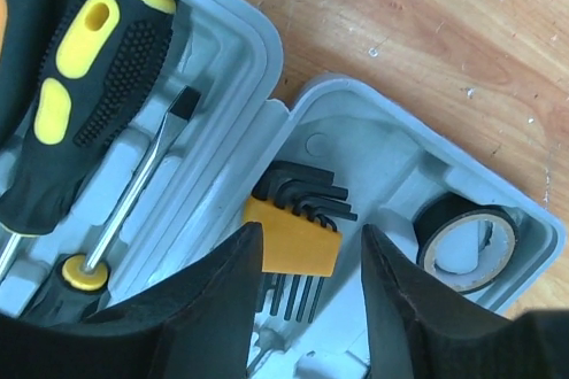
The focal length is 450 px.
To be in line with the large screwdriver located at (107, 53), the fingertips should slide 0.05 meters left.
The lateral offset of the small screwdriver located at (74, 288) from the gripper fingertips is 0.08 meters left.
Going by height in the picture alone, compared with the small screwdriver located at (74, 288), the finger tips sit higher.
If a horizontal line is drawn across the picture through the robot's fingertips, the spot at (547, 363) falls below it.
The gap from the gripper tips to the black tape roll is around 0.05 meters.
